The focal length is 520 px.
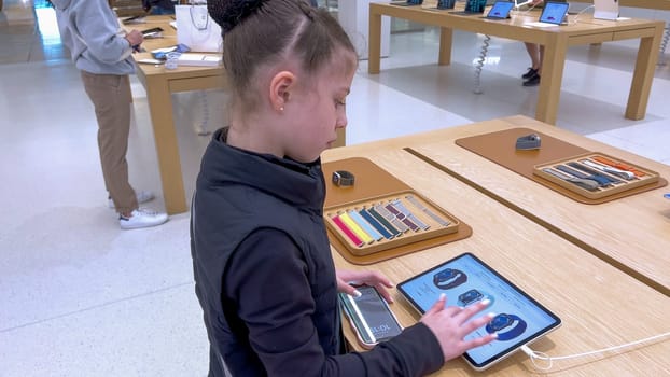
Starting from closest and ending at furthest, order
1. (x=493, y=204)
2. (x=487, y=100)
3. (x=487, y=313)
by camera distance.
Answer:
(x=487, y=313) < (x=493, y=204) < (x=487, y=100)

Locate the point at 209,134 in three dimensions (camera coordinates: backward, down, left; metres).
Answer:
(-3.70, -0.39, 0.89)

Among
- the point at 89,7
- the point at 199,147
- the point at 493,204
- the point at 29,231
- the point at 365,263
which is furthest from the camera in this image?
the point at 199,147

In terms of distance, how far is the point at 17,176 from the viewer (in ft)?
9.78

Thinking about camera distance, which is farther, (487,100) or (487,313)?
(487,100)

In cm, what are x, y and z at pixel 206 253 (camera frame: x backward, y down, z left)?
(-68, 9, 17)

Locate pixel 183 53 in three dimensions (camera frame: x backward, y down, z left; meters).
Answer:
(-2.61, -0.67, 0.76)

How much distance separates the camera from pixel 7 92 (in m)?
4.64

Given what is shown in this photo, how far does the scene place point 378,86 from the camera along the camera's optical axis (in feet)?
16.2

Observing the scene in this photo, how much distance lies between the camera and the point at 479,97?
4.57 meters

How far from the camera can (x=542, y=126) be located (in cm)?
170

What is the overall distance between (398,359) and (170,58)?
204 cm

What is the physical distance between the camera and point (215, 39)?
2658mm

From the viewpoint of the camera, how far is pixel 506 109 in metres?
4.23

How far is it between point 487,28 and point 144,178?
8.52 ft

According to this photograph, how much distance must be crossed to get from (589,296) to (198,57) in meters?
2.09

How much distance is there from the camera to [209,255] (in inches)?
26.4

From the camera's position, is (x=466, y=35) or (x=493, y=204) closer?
(x=493, y=204)

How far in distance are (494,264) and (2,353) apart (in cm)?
161

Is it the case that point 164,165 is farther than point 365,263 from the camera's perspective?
Yes

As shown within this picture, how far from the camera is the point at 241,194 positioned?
668 mm

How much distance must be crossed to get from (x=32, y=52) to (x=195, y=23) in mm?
4886

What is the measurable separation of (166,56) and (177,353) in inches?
56.4
